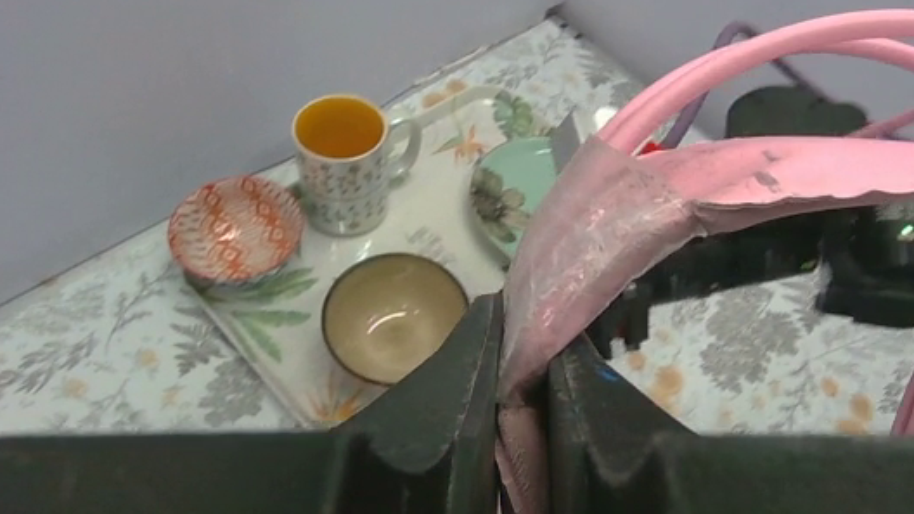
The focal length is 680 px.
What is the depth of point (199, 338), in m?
0.623
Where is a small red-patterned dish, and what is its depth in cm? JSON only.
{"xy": [238, 227], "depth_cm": 67.3}
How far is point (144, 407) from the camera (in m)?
0.578
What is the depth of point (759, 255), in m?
0.385
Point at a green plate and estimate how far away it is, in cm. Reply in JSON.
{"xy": [514, 173], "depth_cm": 79.2}
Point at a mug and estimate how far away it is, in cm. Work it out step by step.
Pixel: (345, 139)
Edge pixels: (316, 227), (370, 103)
Span in the image = √((370 − 316)² + (227 − 103)²) = 135 px
Real span ≈ 13.9 cm
Depth = focal length × real span / span in the image = 680 × 13.9 / 135 = 70.0 cm
